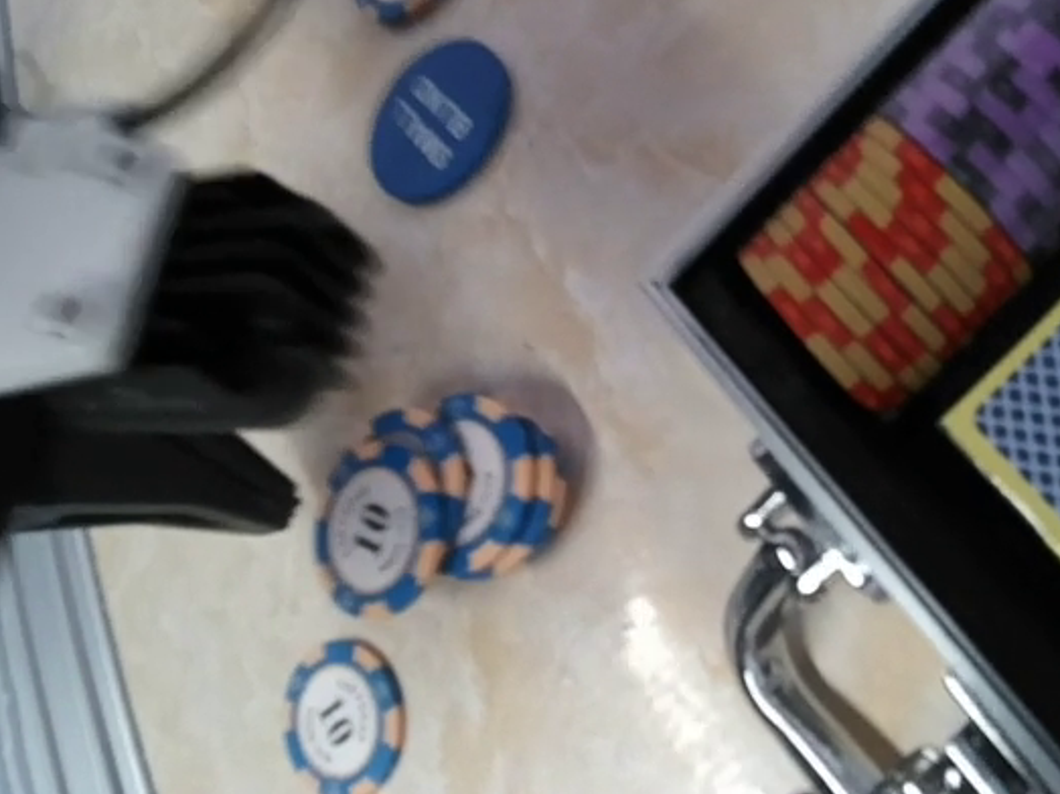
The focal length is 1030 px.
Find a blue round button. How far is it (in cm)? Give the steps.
Position in the image: (442, 116)
Edge pixels: (392, 196), (490, 49)
Size in the image = sqrt((490 - 392)^2 + (196 - 49)^2) = 177 px
True size: about 4.8 cm
Depth = focal length * true size / size in the image = 1030 * 4.8 / 177 = 27.9 cm
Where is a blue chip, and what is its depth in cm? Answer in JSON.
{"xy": [343, 738], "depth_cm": 23.8}
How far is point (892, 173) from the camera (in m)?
0.159
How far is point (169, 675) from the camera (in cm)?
28.2
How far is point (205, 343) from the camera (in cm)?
12.9
